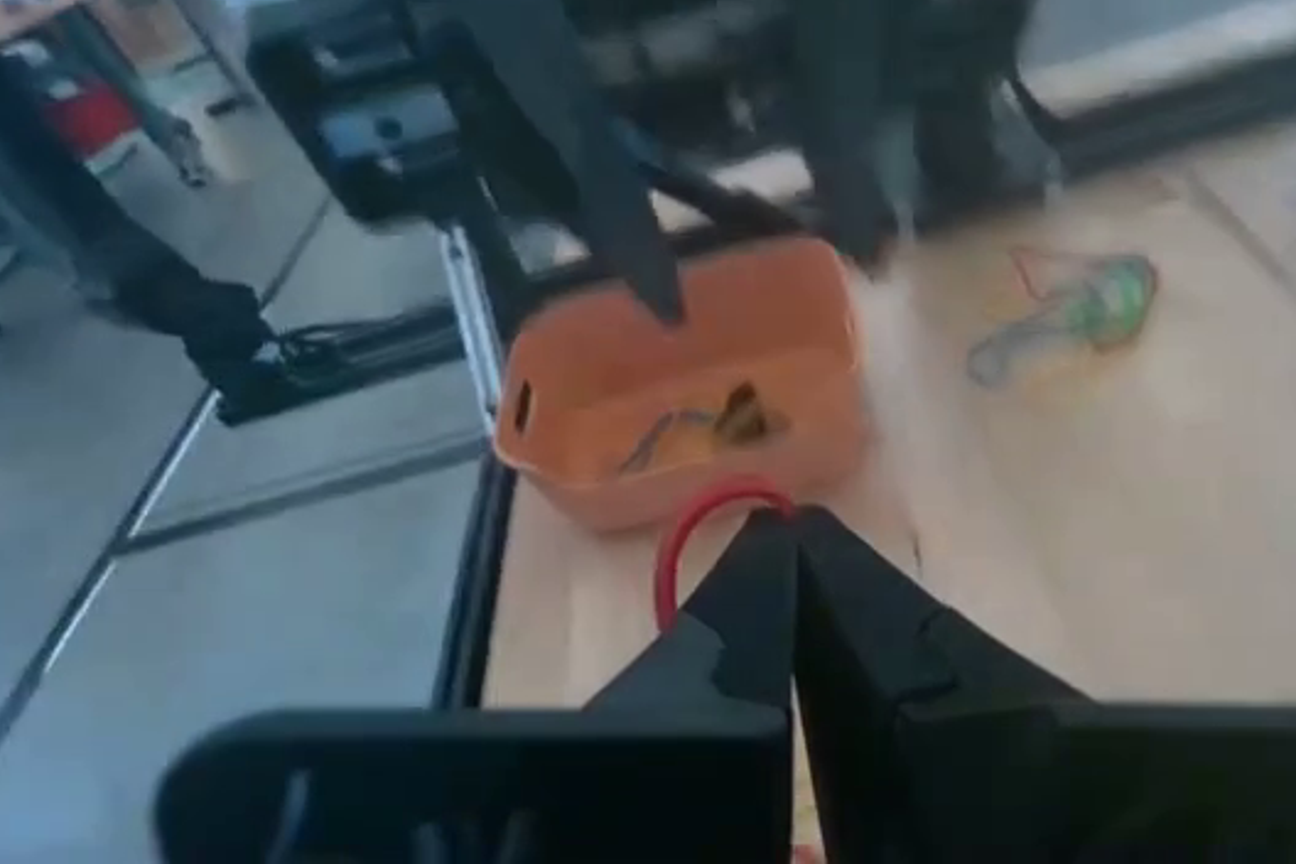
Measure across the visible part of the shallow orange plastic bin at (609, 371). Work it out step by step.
Actual size ≈ 22.4 cm
Edge pixels: (499, 422), (858, 353)
Apparent size = sqrt((858 - 499)^2 + (422 - 353)^2) = 366 px
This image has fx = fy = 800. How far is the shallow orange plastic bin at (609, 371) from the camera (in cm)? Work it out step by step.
Depth = focal length * actual size / apparent size = 800 * 22.4 / 366 = 49.0 cm
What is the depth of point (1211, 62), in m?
0.621
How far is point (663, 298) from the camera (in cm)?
14.9
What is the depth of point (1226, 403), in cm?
40.4
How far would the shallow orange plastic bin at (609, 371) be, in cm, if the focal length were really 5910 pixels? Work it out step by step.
Depth = focal length * actual size / apparent size = 5910 * 22.4 / 366 = 361.7 cm
